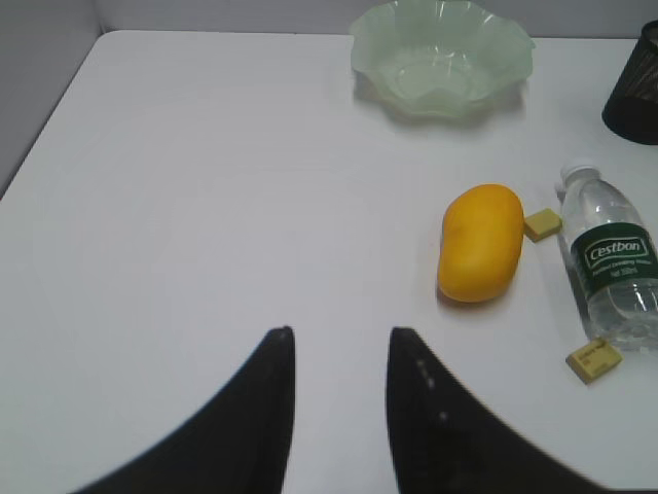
Is a rightward sweep from the image centre the one that risks meeting the yellow mango?
Yes

Putting the yellow mango into the spot the bottle seen at (609,242) currently occupies means moving it which way in the image, left or right?
Right

To move the bottle seen at (609,242) closer to the middle of the picture, which way would it have to go, left or right?
Left

